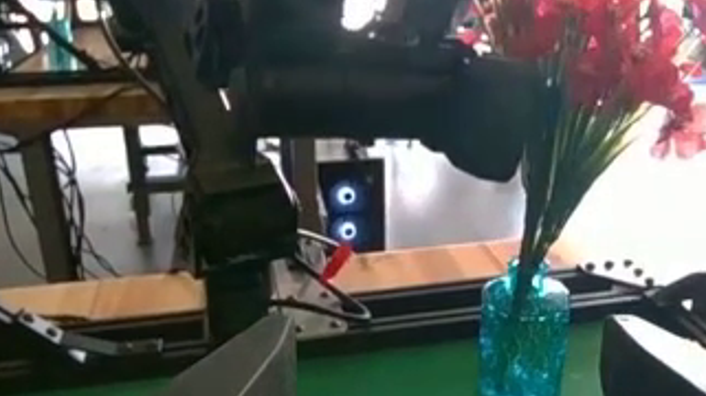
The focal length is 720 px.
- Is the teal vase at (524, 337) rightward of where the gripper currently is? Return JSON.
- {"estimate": true}
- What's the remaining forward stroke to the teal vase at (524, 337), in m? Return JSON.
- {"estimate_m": 0.345}
